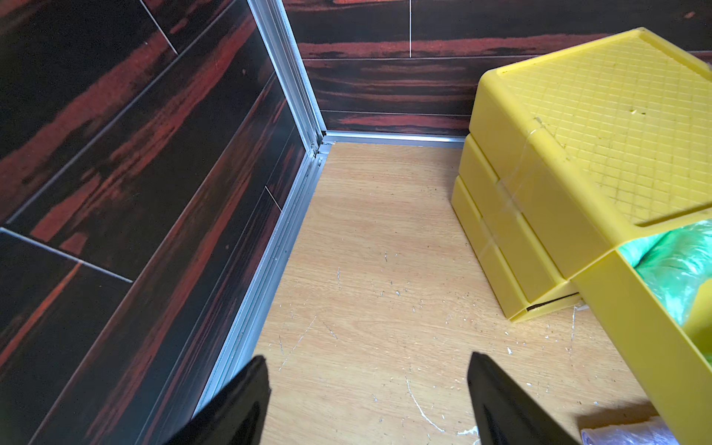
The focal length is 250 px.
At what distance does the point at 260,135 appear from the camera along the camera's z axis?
0.45m

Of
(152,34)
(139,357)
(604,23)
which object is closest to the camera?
(152,34)

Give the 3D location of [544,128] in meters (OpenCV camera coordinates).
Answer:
(0.159, -0.080, 0.221)

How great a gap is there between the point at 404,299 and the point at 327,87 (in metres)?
0.42

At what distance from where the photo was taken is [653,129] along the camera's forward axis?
8.15 inches

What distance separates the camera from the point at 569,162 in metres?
0.20

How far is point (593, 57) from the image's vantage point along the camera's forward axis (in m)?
0.26

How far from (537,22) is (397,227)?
0.34m

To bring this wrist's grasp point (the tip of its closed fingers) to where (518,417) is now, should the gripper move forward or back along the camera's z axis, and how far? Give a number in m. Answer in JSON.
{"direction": "back", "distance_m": 0.030}

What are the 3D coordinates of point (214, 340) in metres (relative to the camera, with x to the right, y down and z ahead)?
(-0.243, 0.174, 0.401)

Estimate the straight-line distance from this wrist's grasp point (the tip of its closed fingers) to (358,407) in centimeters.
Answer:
28.7

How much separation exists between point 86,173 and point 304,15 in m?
0.37

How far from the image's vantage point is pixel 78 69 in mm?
218

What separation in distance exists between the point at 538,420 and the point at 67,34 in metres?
0.38

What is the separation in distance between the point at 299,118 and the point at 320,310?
38.3cm

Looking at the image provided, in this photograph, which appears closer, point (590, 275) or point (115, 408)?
point (590, 275)

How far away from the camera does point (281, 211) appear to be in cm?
53.7

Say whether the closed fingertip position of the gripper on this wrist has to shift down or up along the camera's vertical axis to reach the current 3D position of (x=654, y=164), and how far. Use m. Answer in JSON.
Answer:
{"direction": "up", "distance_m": 0.094}

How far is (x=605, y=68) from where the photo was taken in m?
0.25

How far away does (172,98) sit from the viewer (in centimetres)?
29.4

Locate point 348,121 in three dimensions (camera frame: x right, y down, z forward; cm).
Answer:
(-3.6, -22.2, 56.9)

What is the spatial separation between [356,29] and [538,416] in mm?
492

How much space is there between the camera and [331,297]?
40.2 cm

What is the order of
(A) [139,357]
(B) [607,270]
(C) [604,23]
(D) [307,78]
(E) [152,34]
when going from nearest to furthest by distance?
(B) [607,270]
(E) [152,34]
(A) [139,357]
(C) [604,23]
(D) [307,78]

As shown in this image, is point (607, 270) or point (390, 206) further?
point (390, 206)

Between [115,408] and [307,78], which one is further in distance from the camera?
[307,78]

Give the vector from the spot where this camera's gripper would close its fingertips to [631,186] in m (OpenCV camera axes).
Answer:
(0.198, -0.078, 0.089)
